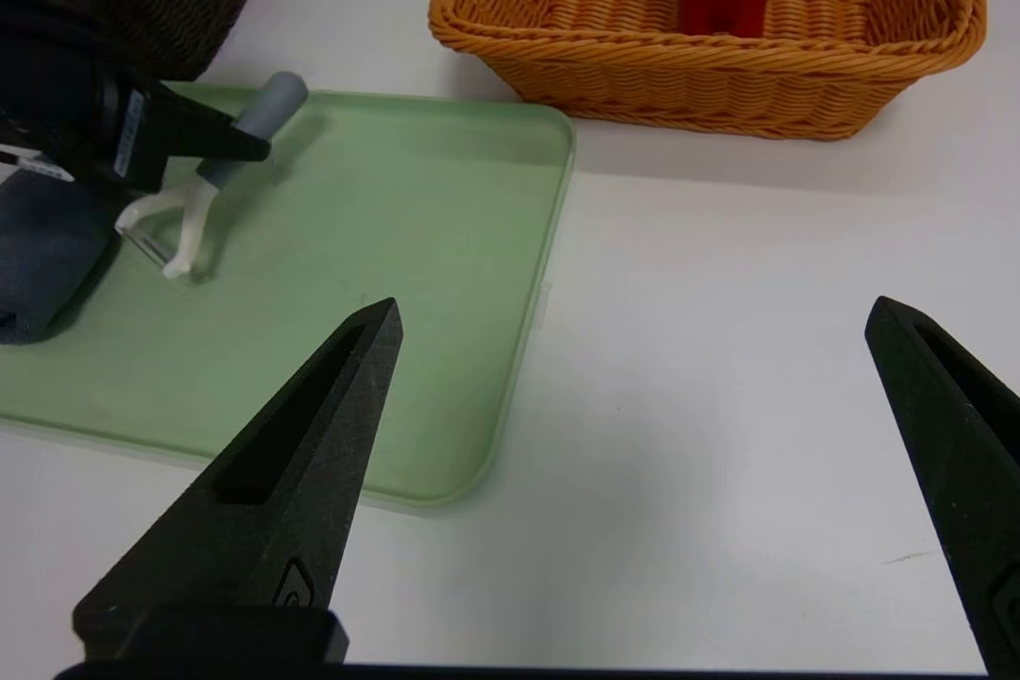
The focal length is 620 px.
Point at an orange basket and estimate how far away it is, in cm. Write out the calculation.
Pixel: (593, 58)
Edges: (494, 69), (944, 69)
Apparent size = 944 - 494 = 450 px
True size ≈ 24.5 cm
Depth = focal length * true size / apparent size = 620 * 24.5 / 450 = 33.8 cm
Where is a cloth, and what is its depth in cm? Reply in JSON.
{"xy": [42, 234], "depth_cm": 36.3}
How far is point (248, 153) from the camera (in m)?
0.36
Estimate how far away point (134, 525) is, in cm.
32.0
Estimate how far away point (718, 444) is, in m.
0.31
